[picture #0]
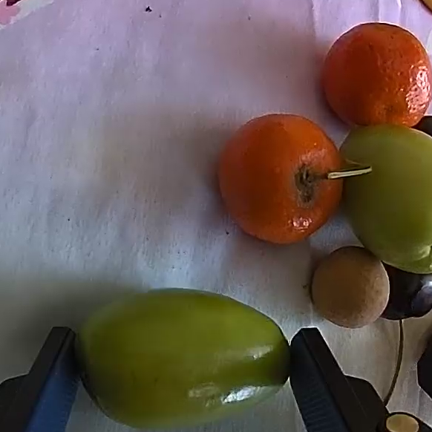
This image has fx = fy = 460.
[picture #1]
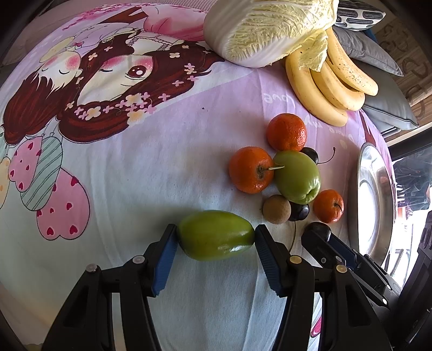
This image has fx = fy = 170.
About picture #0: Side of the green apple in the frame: right.
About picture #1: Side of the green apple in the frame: right.
